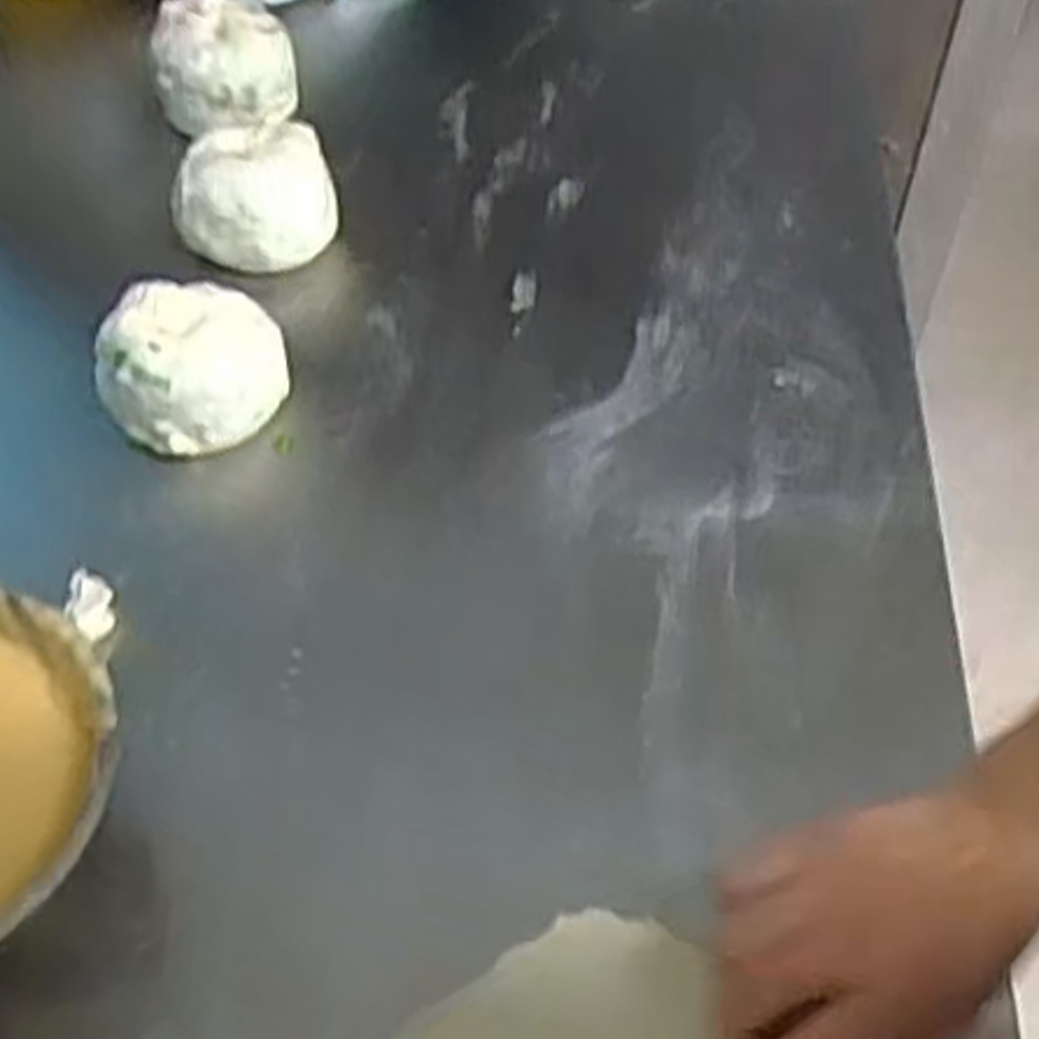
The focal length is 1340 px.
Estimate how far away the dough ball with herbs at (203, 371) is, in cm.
62.6
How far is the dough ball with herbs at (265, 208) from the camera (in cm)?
69.4
